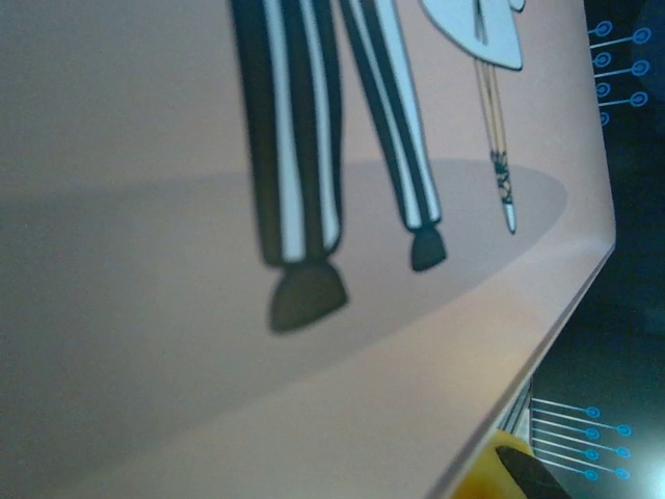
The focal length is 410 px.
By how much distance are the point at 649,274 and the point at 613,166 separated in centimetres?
15.1

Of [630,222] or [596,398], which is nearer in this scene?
[630,222]

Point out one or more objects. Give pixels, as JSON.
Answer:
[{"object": "box lid", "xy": [312, 364]}]

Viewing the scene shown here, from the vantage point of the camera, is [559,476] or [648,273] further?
[559,476]

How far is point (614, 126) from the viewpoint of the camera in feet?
1.706

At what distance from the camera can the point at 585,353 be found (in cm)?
59.4

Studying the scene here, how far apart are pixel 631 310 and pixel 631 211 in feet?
0.448

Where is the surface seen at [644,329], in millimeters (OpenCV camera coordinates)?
(426, 109, 545)

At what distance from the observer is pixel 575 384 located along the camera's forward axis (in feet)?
2.002

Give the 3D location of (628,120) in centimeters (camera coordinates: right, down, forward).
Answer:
(37.7, -16.4, 51.0)

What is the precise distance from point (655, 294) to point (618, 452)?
0.818 feet

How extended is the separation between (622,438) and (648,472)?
2.09 inches

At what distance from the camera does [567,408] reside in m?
0.623

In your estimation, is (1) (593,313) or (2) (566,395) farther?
(2) (566,395)

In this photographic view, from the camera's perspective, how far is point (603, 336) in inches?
22.67

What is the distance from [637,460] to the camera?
0.582 metres

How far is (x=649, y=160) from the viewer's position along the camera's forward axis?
506 millimetres

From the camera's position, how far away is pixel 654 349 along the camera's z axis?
1.783 ft
